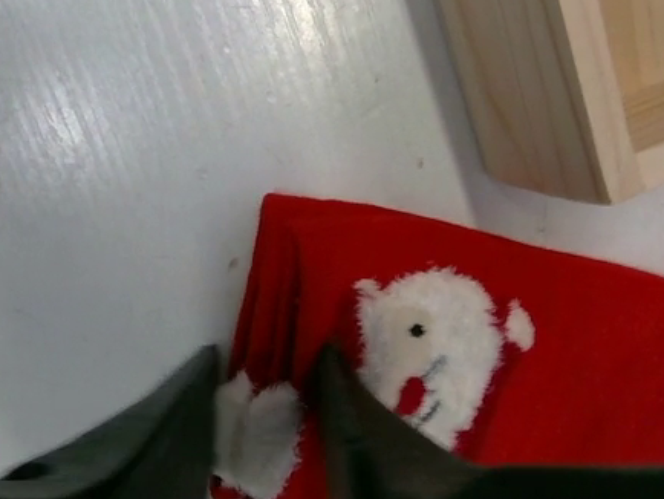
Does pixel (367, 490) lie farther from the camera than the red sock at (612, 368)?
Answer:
No
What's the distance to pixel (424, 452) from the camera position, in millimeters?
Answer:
84 mm
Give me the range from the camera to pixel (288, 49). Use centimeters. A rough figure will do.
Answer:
14 cm
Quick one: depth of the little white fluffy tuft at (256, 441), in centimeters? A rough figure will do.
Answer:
13 cm
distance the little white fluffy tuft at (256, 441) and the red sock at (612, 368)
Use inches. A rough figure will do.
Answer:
4 in
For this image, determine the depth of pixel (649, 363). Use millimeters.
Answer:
156 mm
